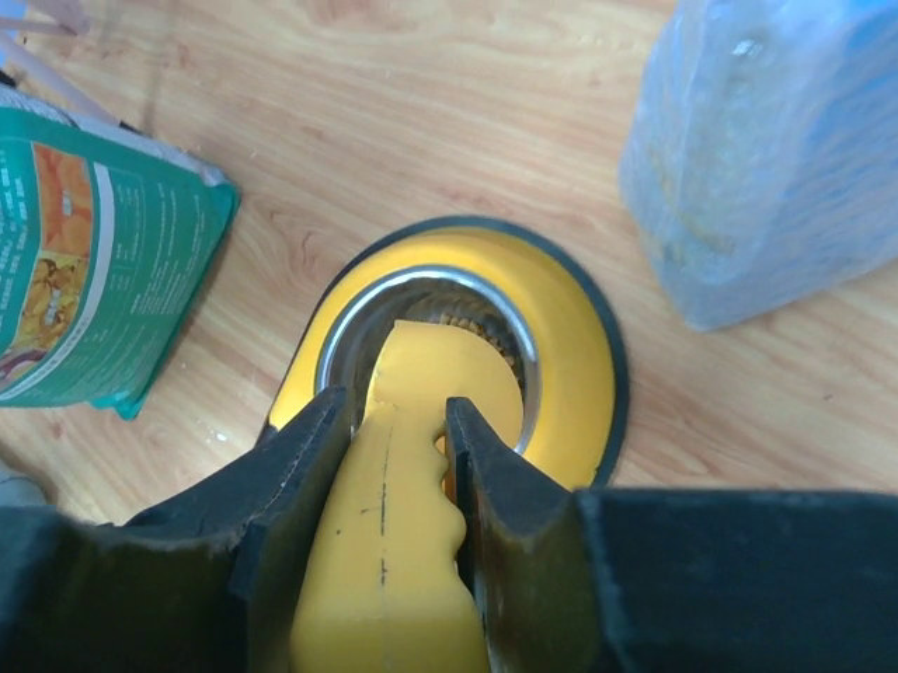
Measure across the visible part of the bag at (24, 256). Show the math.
Real size ~ 18.6 cm
Endpoints: (13, 405), (36, 99)
Apparent size = sqrt((36 - 13)**2 + (405 - 99)**2) = 307 px
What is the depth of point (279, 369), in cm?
42.9
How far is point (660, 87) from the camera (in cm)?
19.5
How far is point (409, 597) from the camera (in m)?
0.070
